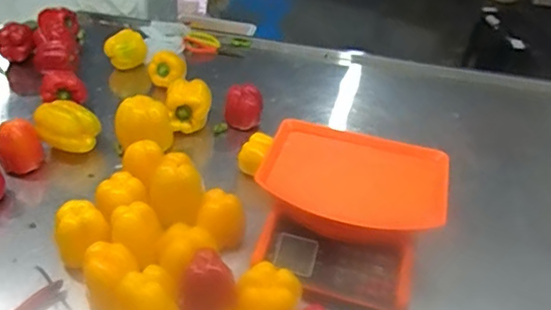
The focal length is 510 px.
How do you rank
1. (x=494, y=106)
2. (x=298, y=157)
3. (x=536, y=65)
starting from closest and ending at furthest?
(x=298, y=157)
(x=494, y=106)
(x=536, y=65)

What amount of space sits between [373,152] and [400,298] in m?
0.237

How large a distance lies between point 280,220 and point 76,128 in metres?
0.439

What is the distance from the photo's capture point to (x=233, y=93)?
3.370 ft

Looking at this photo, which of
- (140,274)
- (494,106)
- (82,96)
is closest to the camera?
(140,274)

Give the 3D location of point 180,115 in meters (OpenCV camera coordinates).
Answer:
(-0.191, -0.078, 1.024)

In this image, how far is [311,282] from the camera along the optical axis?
29.37 inches

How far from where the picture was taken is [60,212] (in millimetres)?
730

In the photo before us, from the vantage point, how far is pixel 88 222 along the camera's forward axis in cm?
74.5

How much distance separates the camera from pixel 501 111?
1163 millimetres

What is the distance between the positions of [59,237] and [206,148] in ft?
1.323

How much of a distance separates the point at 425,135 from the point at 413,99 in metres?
0.113

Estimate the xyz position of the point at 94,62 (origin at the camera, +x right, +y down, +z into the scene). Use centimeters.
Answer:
(-42.4, -21.7, 119.4)

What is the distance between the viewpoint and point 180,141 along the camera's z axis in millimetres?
1043

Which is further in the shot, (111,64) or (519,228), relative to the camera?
(111,64)

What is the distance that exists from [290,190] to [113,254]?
0.272 meters

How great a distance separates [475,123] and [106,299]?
33.17 inches

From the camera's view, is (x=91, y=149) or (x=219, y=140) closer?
(x=91, y=149)

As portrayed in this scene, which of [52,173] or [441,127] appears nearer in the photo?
[52,173]

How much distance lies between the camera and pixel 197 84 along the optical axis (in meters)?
1.027

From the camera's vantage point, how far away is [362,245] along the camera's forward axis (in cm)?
74.6

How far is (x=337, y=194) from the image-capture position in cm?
77.9

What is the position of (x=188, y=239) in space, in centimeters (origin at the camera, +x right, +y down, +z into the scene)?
(-12.9, 12.5, 75.2)
